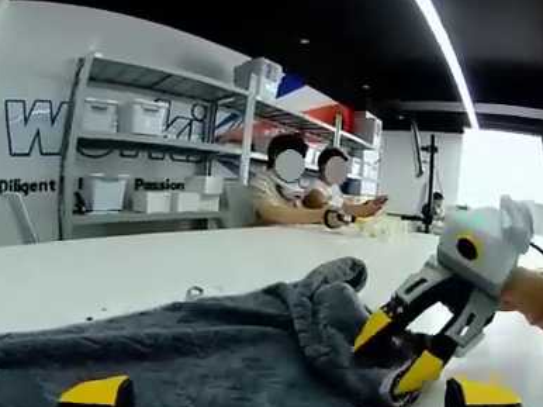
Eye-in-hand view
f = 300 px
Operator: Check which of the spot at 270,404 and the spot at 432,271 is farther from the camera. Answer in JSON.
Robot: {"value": "spot at 432,271"}
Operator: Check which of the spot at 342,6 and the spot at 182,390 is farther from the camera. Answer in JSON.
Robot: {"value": "spot at 342,6"}
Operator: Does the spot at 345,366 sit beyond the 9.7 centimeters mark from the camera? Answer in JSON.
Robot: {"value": true}
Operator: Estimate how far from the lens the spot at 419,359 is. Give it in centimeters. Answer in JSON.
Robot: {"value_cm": 20.4}
